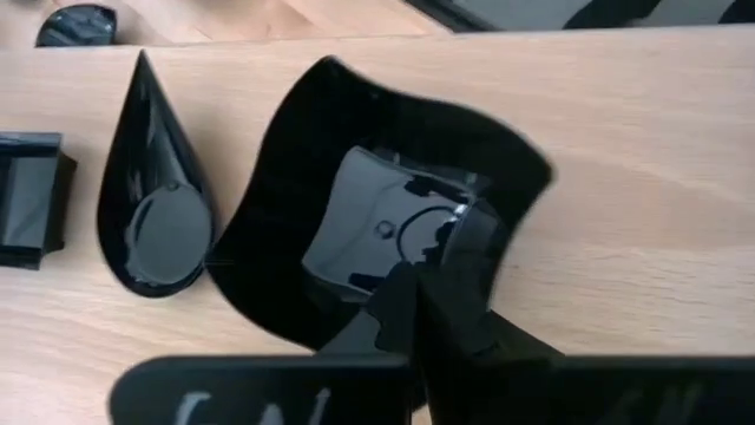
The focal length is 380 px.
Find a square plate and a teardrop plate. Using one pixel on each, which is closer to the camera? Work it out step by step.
Square plate: at (28, 194), depth ≈ 17.8 cm
Teardrop plate: at (155, 202), depth ≈ 15.7 cm
Depths: 15.7 < 17.8
Closer: teardrop plate
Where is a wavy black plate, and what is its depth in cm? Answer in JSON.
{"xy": [353, 154], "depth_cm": 13.7}
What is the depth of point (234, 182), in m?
0.161
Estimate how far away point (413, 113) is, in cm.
13.3
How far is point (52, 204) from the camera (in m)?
0.174
